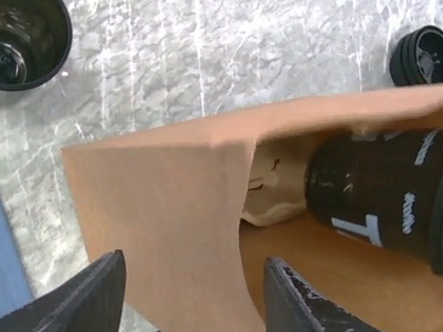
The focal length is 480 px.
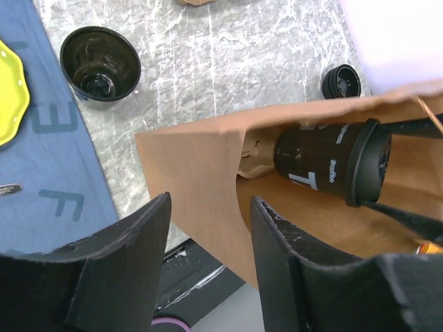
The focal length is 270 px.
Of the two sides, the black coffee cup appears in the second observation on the right.
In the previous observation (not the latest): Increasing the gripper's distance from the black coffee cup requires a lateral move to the left.
